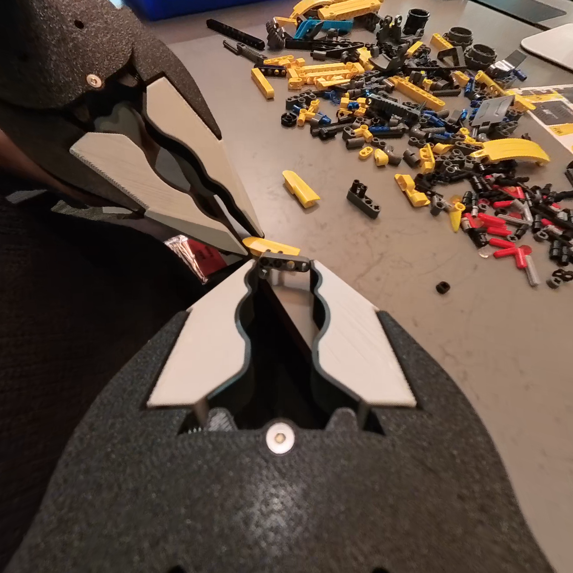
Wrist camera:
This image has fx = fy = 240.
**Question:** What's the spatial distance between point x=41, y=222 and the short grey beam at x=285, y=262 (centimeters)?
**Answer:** 17.0 centimeters

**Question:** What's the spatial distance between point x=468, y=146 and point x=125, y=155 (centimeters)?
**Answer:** 27.5 centimeters

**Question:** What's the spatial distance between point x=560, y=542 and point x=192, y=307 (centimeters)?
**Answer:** 18.9 centimeters

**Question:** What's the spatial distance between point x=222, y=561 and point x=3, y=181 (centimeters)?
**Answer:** 24.6 centimeters

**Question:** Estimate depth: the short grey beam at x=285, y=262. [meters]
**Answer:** 0.145 meters

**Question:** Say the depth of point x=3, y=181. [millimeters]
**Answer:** 161 millimeters

